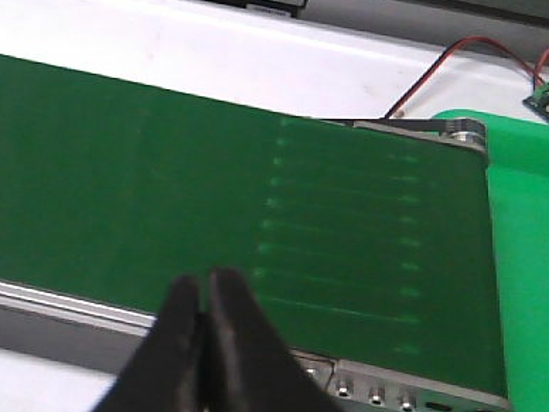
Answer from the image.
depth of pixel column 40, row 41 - 51 centimeters
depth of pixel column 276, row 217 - 36 centimeters
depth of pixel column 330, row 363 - 31 centimeters
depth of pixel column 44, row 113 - 38 centimeters
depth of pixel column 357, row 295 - 34 centimeters
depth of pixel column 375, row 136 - 40 centimeters
